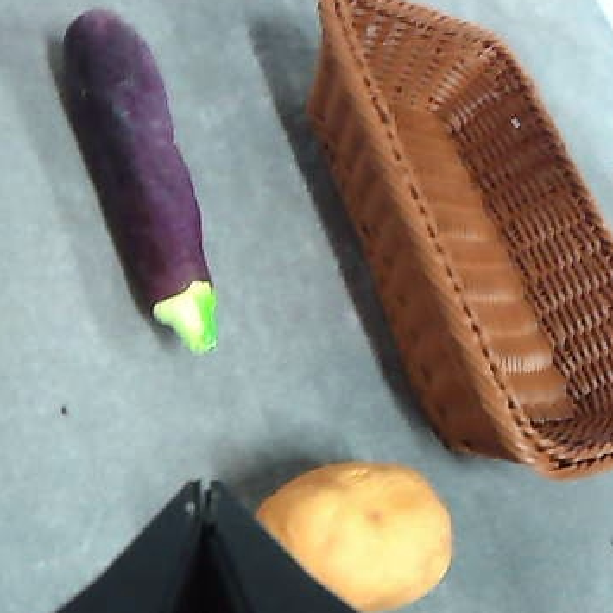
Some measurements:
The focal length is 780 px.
the purple eggplant @ x=140, y=170 depth from viewpoint	13.0 inches
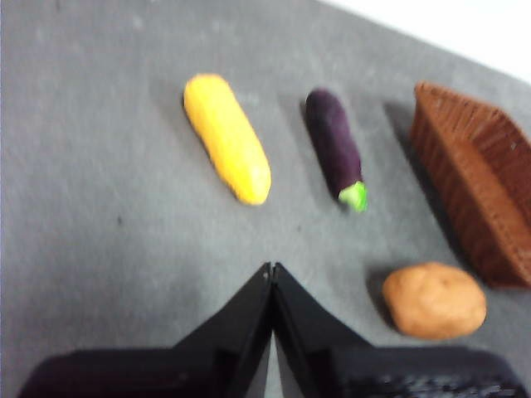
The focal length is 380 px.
the eggplant @ x=333, y=143 depth from viewpoint	15.0 inches
